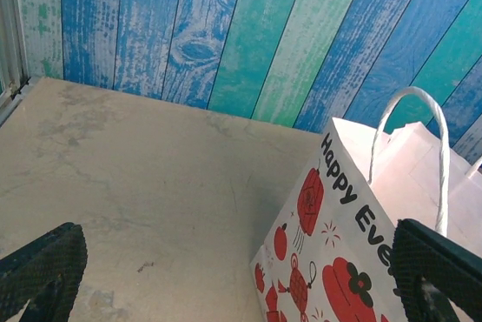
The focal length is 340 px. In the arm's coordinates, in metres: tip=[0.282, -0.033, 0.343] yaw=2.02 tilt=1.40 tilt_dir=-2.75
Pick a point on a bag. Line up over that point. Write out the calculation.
Bag: pixel (322, 271)
Where the gripper would land: below the image
Gap right in the image ≈ 0.118 m
Gap up in the image ≈ 0.093 m
Image right, in the arm's axes = (cos(yaw), sin(yaw)) = (cos(2.02), sin(2.02)) = (-0.434, 0.901)
Image up, in the arm's axes = (-sin(yaw), cos(yaw)) = (-0.901, -0.434)
Move = gap right × image right + gap up × image up = 0.118 × (-0.434, 0.901) + 0.093 × (-0.901, -0.434) = (-0.135, 0.066) m
Target = tip + move = (0.282, -0.033) + (-0.135, 0.066) = (0.147, 0.033) m
Distance to move = √((-0.135)² + 0.066²) = 0.150 m
Lined up before moving (within 0.02 m)? 0.150 ≥ 0.02, so no
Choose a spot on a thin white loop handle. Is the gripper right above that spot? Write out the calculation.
Thin white loop handle: pixel (474, 166)
Where the gripper would land: below the image
Gap right in the image ≈ 0.227 m
Gap up in the image ≈ 0.148 m
Image right, in the arm's axes = (cos(yaw), sin(yaw)) = (cos(2.02), sin(2.02)) = (-0.434, 0.901)
Image up, in the arm's axes = (-sin(yaw), cos(yaw)) = (-0.901, -0.434)
Move = gap right × image right + gap up × image up = 0.227 × (-0.434, 0.901) + 0.148 × (-0.901, -0.434) = (-0.232, 0.140) m
Target = tip + move = (0.282, -0.033) + (-0.232, 0.140) = (0.050, 0.107) m
Distance to move = √((-0.232)² + 0.140²) = 0.271 m
Lined up (within 0.02 m)? 0.271 ≥ 0.02, so no
